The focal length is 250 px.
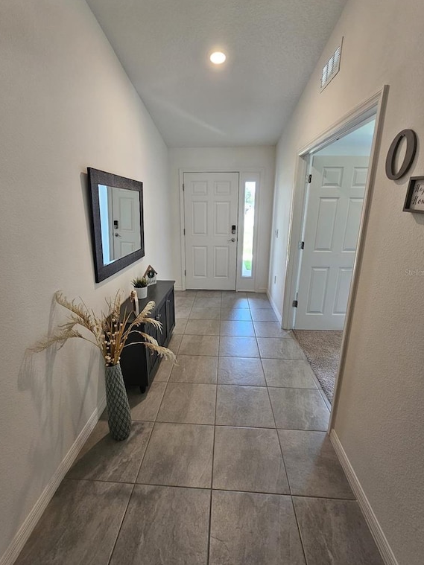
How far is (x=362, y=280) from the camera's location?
1.37 meters

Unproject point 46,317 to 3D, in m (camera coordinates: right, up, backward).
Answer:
(-0.81, -0.17, -1.21)

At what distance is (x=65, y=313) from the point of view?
1353 millimetres

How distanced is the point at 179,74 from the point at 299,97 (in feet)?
4.04

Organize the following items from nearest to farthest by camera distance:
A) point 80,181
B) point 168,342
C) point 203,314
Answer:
point 80,181 < point 168,342 < point 203,314

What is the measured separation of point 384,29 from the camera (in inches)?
45.1

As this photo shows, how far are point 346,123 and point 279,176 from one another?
7.01 ft

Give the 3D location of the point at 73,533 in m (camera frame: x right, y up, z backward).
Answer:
(-0.64, -1.15, -1.18)

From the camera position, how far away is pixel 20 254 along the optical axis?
1.03 m

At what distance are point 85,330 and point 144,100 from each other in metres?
2.37

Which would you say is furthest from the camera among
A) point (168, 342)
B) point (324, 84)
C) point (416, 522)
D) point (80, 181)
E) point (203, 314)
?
point (203, 314)

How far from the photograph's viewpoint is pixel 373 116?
1.37 metres

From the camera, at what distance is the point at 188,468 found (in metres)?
1.48

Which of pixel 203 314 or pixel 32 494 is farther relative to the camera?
pixel 203 314

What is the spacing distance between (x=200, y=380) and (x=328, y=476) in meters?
1.08

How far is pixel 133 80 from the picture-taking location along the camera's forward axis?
7.09ft

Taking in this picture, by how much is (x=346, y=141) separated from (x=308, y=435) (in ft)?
8.49

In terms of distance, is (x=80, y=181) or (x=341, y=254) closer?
(x=80, y=181)

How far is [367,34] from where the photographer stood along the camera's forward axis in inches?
50.2

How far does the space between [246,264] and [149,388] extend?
279 cm

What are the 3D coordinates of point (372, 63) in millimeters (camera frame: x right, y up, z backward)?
(801, 1103, -1247)

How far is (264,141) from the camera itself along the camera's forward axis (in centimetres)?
361

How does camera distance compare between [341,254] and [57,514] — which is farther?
[341,254]
